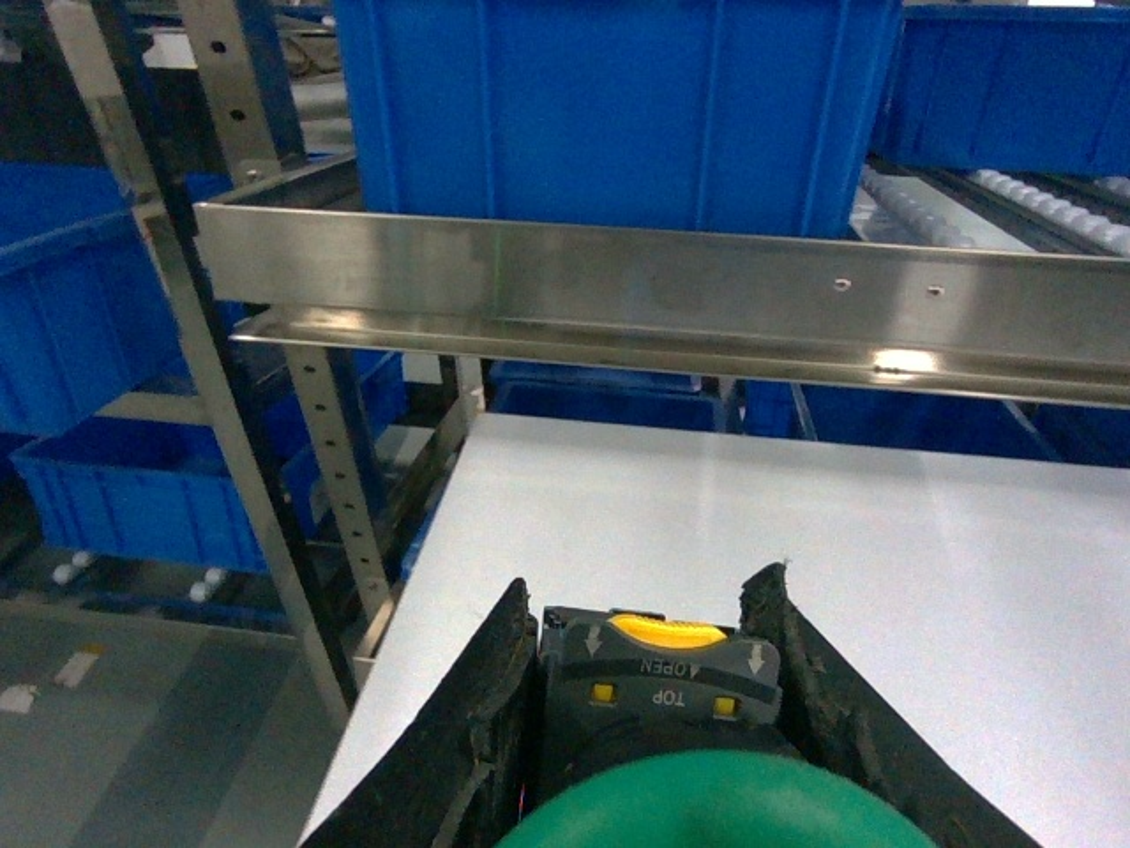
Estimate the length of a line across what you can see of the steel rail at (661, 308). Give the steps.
Real size ≈ 10.1 cm
Edges: (657, 370), (667, 229)
Size in pixels = √((667 − 657)² + (370 − 229)²) = 141 px
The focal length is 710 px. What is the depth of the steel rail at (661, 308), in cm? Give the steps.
Depth = focal length × real size ÷ size in pixels = 710 × 10.1 ÷ 141 = 50.9 cm
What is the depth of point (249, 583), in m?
1.112
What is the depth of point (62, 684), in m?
1.208
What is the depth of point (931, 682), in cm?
41.0
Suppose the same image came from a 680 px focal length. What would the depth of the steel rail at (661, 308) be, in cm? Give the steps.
Depth = focal length × real size ÷ size in pixels = 680 × 10.1 ÷ 141 = 48.7 cm
